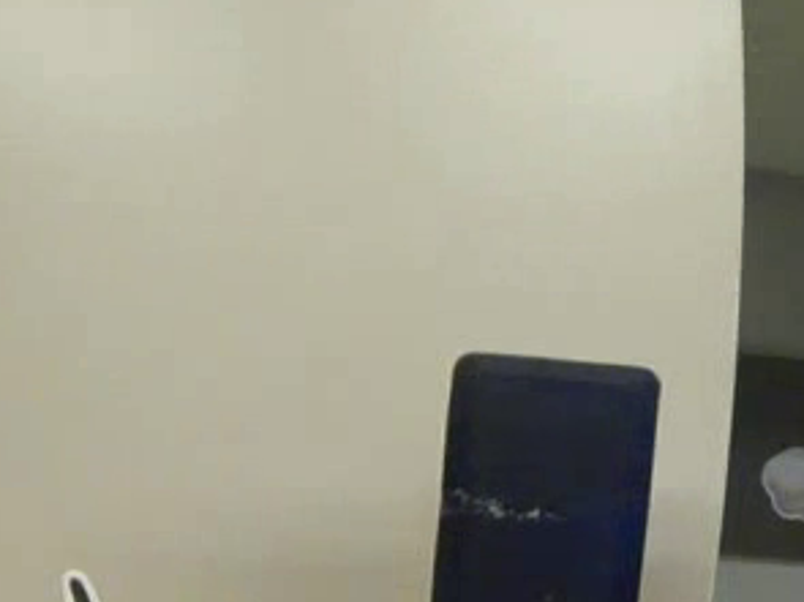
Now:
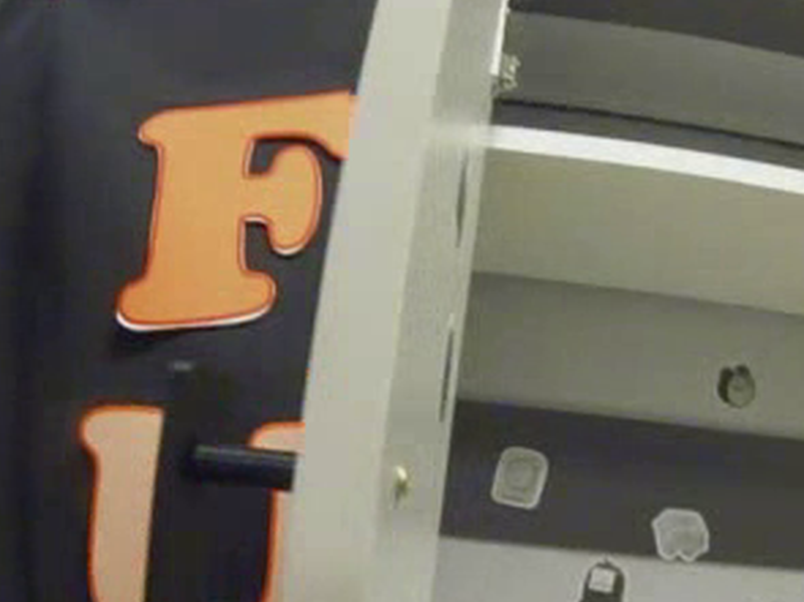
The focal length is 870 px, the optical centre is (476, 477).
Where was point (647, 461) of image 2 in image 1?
hidden
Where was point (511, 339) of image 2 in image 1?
hidden
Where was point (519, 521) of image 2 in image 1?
hidden
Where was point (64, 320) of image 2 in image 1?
out of view
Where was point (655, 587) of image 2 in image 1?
hidden
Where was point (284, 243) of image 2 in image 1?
hidden
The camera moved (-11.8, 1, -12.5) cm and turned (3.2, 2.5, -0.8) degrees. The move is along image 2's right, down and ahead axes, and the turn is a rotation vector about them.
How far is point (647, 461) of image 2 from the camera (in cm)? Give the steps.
Same point in image 1: hidden, so can't triangulate
Depth by eye ≈ 65.0 cm
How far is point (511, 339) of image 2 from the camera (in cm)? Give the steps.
Same point in image 1: hidden, so can't triangulate
Depth by eye ≈ 64.4 cm
